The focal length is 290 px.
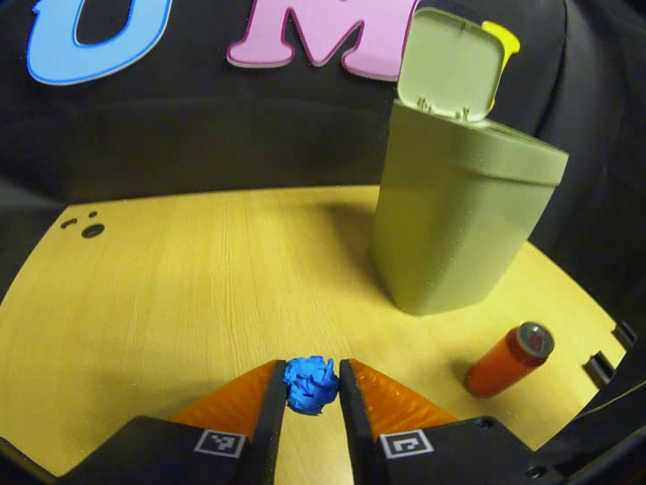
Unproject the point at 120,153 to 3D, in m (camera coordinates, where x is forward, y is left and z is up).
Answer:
(0.434, 0.398, 0.199)

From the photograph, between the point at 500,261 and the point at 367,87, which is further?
the point at 367,87

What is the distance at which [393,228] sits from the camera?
0.40m

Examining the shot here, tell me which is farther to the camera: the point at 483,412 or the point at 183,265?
the point at 183,265

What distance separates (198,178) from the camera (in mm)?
545

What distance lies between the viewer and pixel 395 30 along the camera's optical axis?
37.5 centimetres

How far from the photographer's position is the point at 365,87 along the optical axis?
1.523ft

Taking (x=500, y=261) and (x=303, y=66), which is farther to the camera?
(x=303, y=66)

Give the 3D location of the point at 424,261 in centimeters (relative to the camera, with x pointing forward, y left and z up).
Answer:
(33.5, -12.5, -2.6)

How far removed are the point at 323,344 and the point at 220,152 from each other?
1.434ft

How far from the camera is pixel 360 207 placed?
2.058 ft

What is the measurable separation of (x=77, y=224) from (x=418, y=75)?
2.392ft

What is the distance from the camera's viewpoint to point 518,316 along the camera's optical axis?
0.38 meters

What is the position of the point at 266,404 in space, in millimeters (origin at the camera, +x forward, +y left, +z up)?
(89, 20, -69)

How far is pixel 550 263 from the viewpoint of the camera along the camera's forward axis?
51.8 cm

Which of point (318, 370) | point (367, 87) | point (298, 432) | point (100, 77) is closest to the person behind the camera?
point (318, 370)

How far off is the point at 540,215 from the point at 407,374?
0.920ft

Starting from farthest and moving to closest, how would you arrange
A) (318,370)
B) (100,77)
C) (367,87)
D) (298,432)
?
1. (367,87)
2. (100,77)
3. (298,432)
4. (318,370)

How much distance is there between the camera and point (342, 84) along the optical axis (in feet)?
1.48

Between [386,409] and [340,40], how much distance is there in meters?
0.55

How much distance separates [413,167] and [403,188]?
0.130 ft

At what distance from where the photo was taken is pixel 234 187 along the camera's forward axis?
1.923 feet

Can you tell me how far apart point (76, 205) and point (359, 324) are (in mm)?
695
